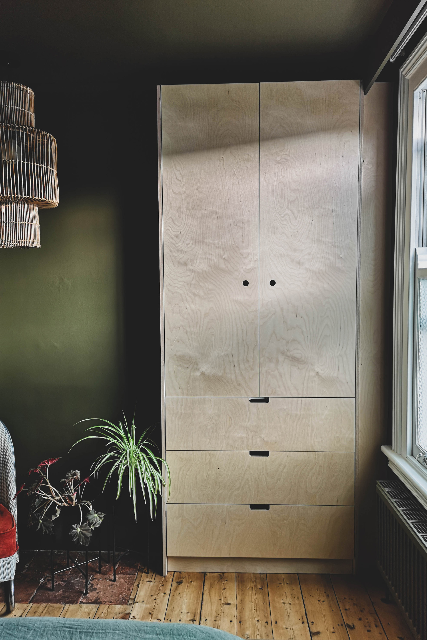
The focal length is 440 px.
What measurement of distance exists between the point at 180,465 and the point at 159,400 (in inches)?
16.1

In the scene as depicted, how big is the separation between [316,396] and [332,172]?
1.12 meters

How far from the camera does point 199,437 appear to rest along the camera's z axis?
225 cm

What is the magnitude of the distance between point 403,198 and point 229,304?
966mm

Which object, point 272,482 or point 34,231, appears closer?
point 34,231

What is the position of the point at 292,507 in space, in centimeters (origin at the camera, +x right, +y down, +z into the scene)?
(40, 96, 224)

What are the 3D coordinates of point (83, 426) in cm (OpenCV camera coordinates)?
(-77, 63, 259)

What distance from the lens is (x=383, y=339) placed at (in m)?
2.20

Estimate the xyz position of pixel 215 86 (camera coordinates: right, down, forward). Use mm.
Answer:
(8, -1153, 2148)

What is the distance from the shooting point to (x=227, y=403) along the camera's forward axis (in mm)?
2232

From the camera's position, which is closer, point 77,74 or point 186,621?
point 186,621

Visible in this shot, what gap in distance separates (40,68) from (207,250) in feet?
4.32

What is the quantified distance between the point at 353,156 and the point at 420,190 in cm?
37

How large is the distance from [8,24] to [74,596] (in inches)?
105

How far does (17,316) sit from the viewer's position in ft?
8.43

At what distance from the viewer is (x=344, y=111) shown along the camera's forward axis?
212 cm

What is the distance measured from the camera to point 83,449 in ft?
8.50

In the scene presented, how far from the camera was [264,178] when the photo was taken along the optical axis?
216 centimetres

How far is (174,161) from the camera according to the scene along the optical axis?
2186 millimetres

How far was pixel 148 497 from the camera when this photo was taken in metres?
2.45

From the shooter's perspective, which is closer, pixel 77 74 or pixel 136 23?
pixel 136 23
